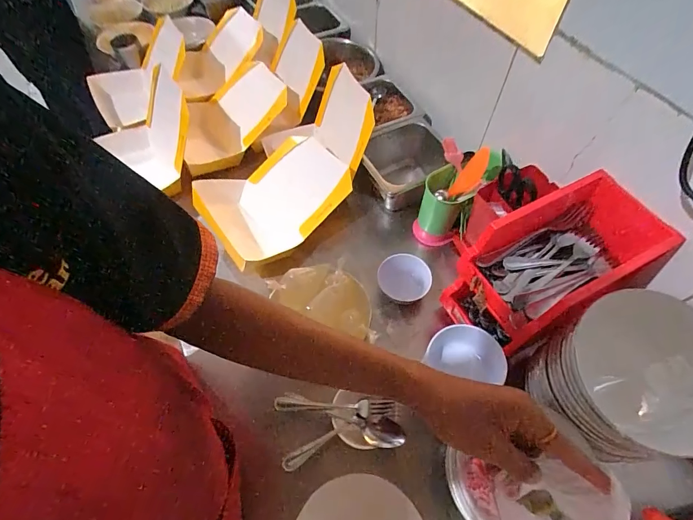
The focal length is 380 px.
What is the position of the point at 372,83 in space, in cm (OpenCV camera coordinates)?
(6.2, -41.9, 89.5)

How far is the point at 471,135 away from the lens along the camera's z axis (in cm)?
121.3

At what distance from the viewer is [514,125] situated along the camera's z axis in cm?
72.6

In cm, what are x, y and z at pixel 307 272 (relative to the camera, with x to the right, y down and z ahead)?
(-6.5, 2.0, 62.5)

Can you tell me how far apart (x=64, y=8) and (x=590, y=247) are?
1664 millimetres

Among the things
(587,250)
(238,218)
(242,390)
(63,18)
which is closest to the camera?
(587,250)

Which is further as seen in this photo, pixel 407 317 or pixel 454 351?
pixel 407 317

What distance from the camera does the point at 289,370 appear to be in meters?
0.375

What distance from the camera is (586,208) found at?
53.7cm

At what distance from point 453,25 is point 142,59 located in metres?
0.867

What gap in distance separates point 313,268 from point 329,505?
0.337 m

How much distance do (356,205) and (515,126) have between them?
347 mm

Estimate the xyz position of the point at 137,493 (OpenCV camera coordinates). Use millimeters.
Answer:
(-191, 213, 342)

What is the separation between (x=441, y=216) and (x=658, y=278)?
0.339 metres

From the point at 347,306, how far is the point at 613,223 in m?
0.404

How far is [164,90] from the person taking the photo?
0.827 meters

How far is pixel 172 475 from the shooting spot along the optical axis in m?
0.361

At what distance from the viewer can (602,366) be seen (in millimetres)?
445

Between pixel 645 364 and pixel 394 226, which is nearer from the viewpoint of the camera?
pixel 645 364

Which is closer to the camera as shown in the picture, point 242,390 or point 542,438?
point 542,438

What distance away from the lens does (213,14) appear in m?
1.287

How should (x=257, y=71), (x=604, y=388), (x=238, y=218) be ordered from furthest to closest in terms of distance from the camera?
1. (x=257, y=71)
2. (x=238, y=218)
3. (x=604, y=388)

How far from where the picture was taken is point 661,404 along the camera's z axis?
0.397m
